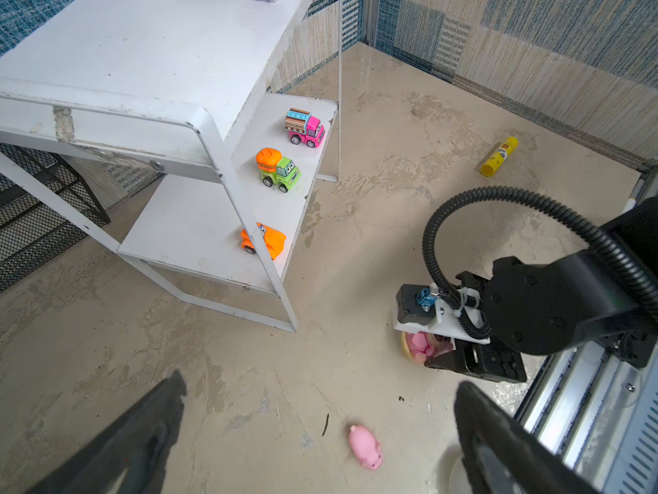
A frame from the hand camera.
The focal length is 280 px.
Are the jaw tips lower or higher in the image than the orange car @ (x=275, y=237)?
The jaw tips are lower in the image.
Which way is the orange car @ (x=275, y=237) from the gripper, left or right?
Left.
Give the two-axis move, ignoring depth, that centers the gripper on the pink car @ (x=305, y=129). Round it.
Left 1 centimeter and up 5 centimeters.
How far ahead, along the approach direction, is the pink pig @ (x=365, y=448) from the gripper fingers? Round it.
~13 centimeters.
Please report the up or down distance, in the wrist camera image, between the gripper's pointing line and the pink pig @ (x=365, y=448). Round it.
Down 27 centimeters.
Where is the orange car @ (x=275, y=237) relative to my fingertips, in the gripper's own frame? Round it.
Move 4 centimeters left, 4 centimeters down and 20 centimeters forward.
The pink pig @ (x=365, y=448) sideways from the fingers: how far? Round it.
Right 6 centimeters.
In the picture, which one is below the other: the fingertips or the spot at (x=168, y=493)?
The spot at (x=168, y=493) appears below the fingertips in the picture.
